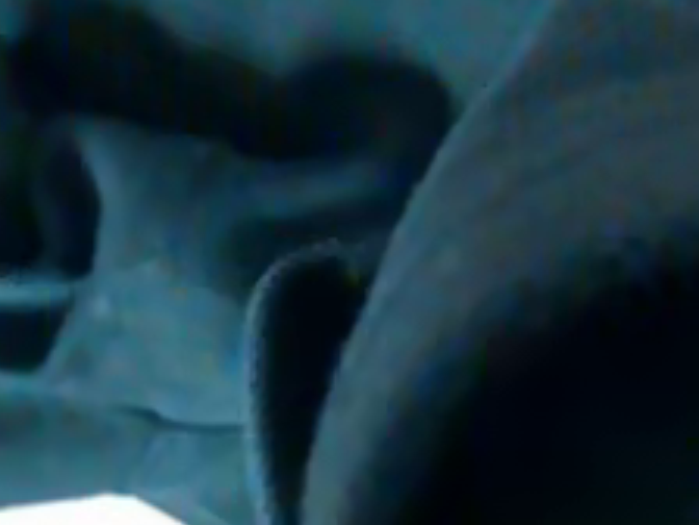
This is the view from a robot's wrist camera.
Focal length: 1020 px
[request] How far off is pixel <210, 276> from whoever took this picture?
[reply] Around 14.1cm
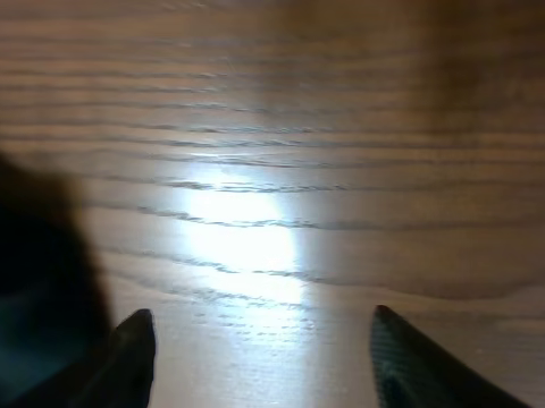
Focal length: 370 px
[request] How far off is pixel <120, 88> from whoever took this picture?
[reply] Around 13.4cm
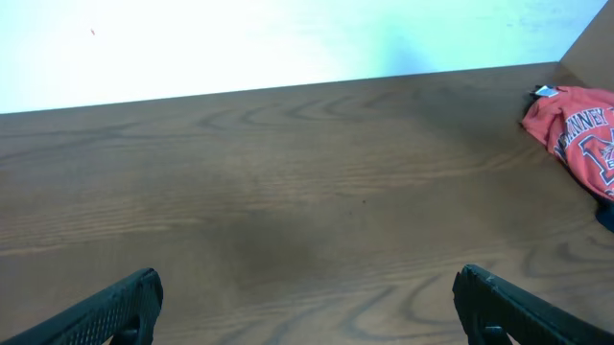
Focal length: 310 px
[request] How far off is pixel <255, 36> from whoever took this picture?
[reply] Around 67.3cm
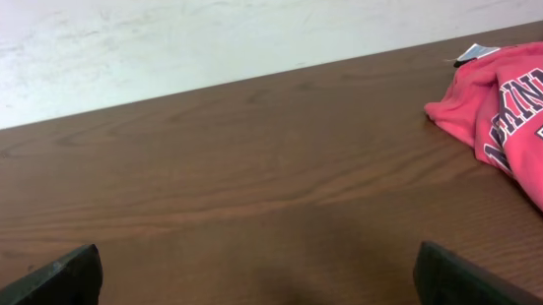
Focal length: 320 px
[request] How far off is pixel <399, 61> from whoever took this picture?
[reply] Around 56.5cm
